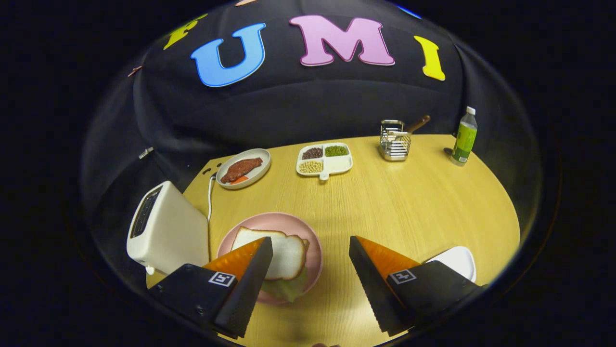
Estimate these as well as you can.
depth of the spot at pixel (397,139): 14.5 in
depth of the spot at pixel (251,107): 20.1 in
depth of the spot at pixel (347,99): 19.0 in
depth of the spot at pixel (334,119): 21.3 in
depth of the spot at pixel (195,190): 19.0 in
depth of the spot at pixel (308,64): 15.2 in
